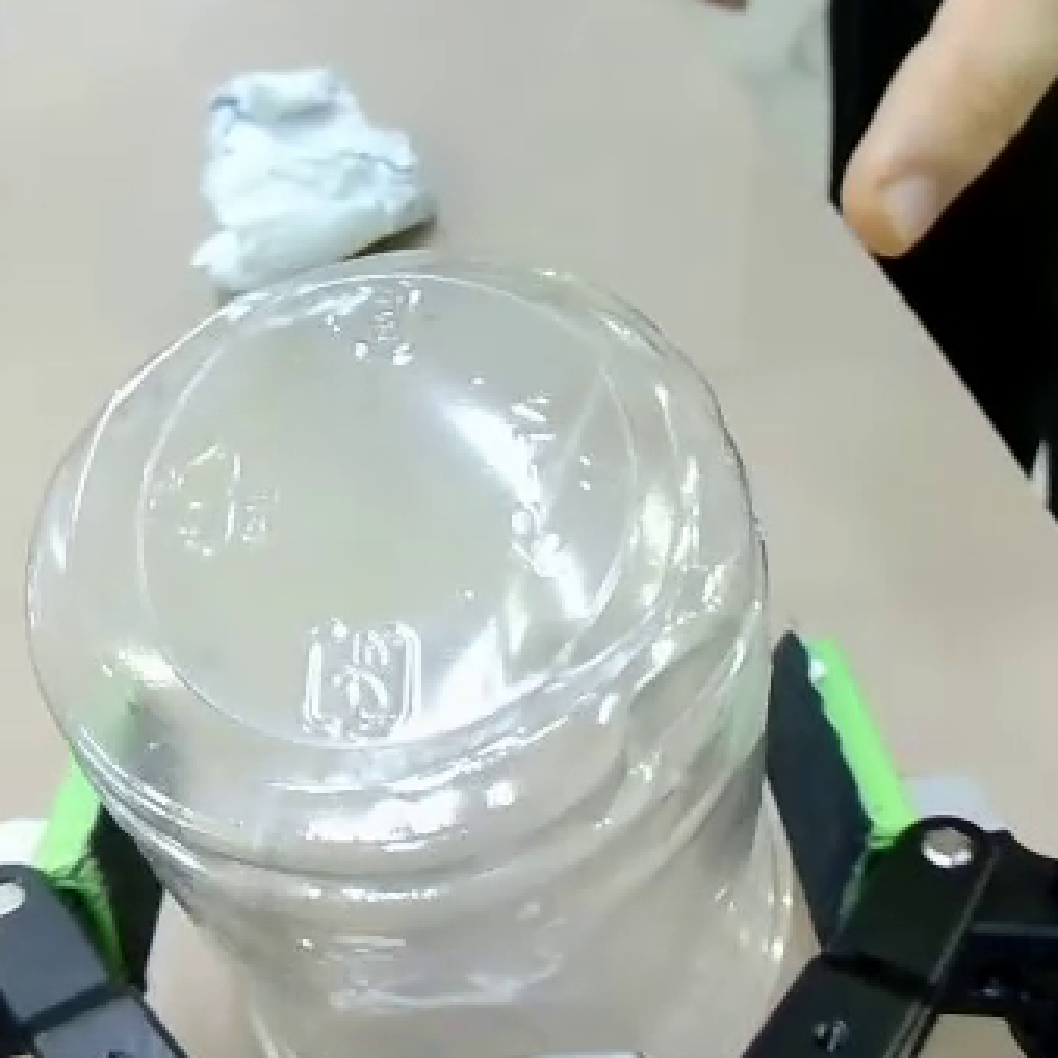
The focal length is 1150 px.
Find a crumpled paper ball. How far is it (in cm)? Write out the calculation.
Pixel: (304, 176)
Endpoints: (205, 196), (393, 131)
Span in pixels = √((393 − 205)² + (196 − 131)²) = 199 px
Real span ≈ 4.5 cm
Depth = focal length × real span ÷ span in pixels = 1150 × 4.5 ÷ 199 = 26.0 cm
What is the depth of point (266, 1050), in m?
0.15
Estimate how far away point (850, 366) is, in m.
0.22
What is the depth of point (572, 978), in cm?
11.1
